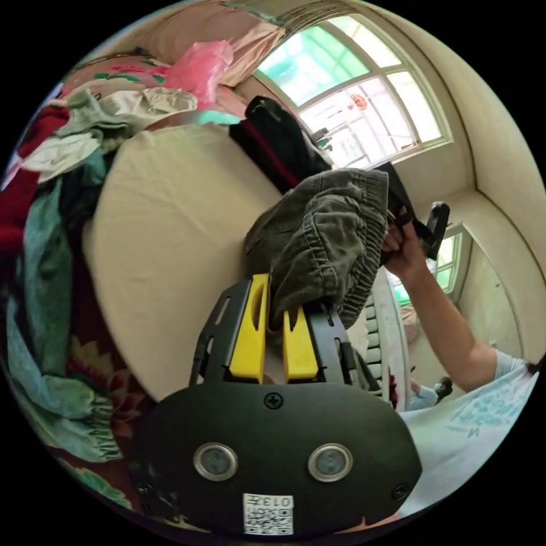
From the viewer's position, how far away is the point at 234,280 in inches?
8.30

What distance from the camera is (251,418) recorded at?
40 millimetres

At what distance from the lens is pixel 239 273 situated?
22.2cm

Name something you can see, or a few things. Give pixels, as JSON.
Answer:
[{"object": "gray jeans", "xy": [318, 245]}]

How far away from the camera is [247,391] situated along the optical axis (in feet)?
0.159
